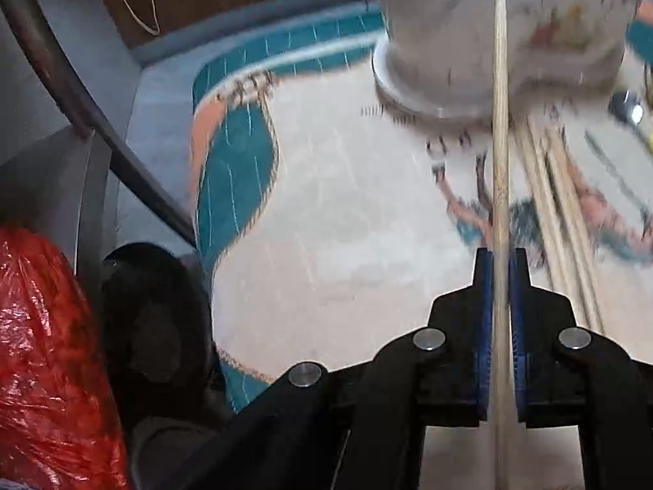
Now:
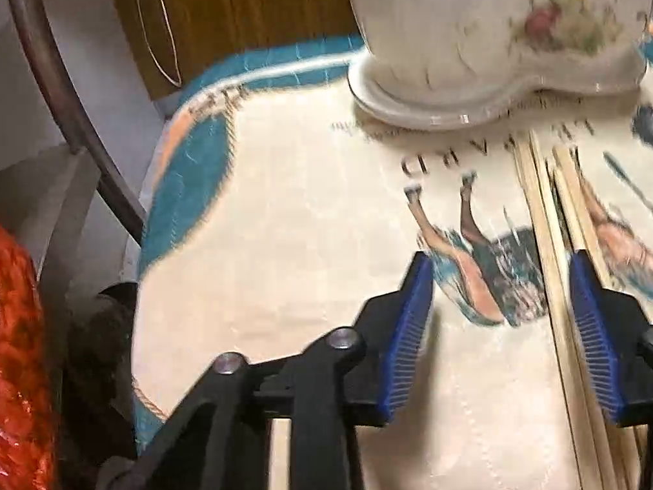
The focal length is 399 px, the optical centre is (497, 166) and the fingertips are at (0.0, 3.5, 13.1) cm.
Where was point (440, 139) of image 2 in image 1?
[455, 122]
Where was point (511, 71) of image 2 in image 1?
[515, 71]
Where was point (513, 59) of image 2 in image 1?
[518, 62]
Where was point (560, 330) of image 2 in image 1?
[555, 278]
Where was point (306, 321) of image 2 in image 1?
[369, 283]
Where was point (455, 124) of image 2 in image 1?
[470, 115]
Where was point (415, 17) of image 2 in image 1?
[445, 39]
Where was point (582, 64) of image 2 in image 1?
[573, 60]
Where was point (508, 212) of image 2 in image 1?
[514, 185]
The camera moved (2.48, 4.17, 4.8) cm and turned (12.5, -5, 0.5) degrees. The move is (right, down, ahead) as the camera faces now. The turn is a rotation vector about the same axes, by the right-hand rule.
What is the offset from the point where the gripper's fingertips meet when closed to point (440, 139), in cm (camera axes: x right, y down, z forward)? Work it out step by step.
In image 1: (455, 122)
Lens distortion: small
With the camera's turn undone = (455, 122) rotated by (-12.5, 5, -0.5) degrees = (490, 210)
Shift in y = 210 - 139 = 71 px
Pixels from centre = 210 - 166 = 44 px
Depth = (focal length * move down - pixels from centre * move ahead) / shift = (399 * 4.17 - 44 * 4.8) / 71 = (1663.83 - 211.2) / 71 = 1452.63 / 71 = 20.5 cm
Right of the camera = (x - centre x) * depth / focal length = (440 - 497) * 20.5 / 399 = -2.9 cm
Down from the camera = (y - centre y) * depth / focal length = (139 - 166) * 20.5 / 399 = -1.4 cm
Offset = (right, down, depth) - fingertips = (-2.9, -1.4, 20.5) - (0.0, 3.5, 13.1) = (-2.9, -4.9, 7.4) cm
Is that point where the fingertips would close? no
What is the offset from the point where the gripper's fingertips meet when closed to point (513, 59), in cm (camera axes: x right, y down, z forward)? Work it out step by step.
In image 1: (518, 62)
Lens distortion: small
With the camera's turn undone = (518, 62) rotated by (-12.5, 5, -0.5) degrees = (552, 151)
Shift in y = 151 - 59 = 92 px
Pixels from centre = 151 - 166 = -15 px
Depth = (focal length * move down - pixels from centre * move ahead) / shift = (399 * 4.17 - (-15) * 4.8) / 92 = (1663.83 - (-72)) / 92 = 1735.83 / 92 = 18.9 cm
Right of the camera: about 0.8 cm
Down from the camera: about -5.2 cm
Offset = (right, down, depth) - fingertips = (0.8, -5.2, 18.9) - (0.0, 3.5, 13.1) = (0.8, -8.7, 5.8) cm
Is that point where the fingertips would close? no
